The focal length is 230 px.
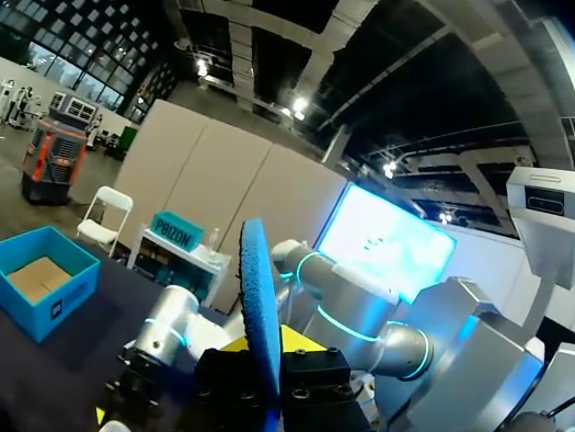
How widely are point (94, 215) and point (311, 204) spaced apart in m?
3.284

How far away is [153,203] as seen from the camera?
7.097 feet

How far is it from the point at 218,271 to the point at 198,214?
2.512ft

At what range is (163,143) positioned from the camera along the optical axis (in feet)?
7.131

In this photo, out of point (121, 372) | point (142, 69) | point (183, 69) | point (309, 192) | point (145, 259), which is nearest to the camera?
point (121, 372)

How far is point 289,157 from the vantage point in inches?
85.98

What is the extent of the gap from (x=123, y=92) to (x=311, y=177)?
7177 millimetres

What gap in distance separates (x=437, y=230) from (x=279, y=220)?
1412mm

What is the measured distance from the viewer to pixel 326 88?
196.19 inches

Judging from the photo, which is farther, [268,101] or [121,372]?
[268,101]

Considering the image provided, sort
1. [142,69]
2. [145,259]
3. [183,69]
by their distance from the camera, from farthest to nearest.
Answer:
1. [183,69]
2. [142,69]
3. [145,259]

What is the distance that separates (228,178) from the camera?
86.82 inches

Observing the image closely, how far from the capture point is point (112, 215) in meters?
2.069

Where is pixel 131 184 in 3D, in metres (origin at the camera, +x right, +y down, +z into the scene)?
(-1.707, -0.388, 2.136)

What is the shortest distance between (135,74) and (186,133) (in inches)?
242.56

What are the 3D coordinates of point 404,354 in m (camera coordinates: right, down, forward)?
(0.238, 0.265, 0.354)

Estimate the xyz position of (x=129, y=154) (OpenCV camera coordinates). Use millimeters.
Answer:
(-1768, -754, 2127)

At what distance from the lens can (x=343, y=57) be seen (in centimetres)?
372.1

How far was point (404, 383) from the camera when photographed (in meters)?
0.383

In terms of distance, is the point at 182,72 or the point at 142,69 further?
the point at 182,72

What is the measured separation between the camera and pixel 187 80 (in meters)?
6.488

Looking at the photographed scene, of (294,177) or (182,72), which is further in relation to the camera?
(182,72)

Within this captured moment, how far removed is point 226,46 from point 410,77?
4639 millimetres
